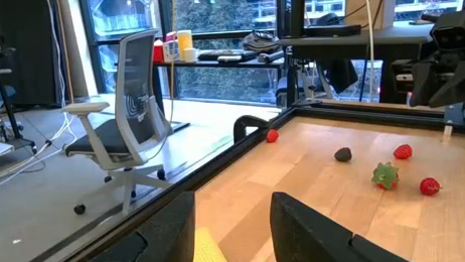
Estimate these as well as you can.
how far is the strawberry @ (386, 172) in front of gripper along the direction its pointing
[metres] Looks like 0.326 metres.
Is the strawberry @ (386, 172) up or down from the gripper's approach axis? Shift down.
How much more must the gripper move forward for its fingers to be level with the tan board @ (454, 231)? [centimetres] About 22.2 centimetres, forward only.
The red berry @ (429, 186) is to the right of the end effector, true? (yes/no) Yes.
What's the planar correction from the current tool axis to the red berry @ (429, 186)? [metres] The in-plane displacement from the gripper axis to the red berry @ (429, 186) amounts to 0.294 metres to the right and 0.142 metres down.
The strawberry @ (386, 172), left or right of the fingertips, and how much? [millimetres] Looks like 248 millimetres to the right.
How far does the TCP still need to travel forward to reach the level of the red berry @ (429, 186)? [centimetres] Around 30.0 centimetres forward.
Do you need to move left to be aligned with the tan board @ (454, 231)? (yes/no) No.
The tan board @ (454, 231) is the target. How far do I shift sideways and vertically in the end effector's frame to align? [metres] Move 0.277 metres to the right and 0.160 metres down.
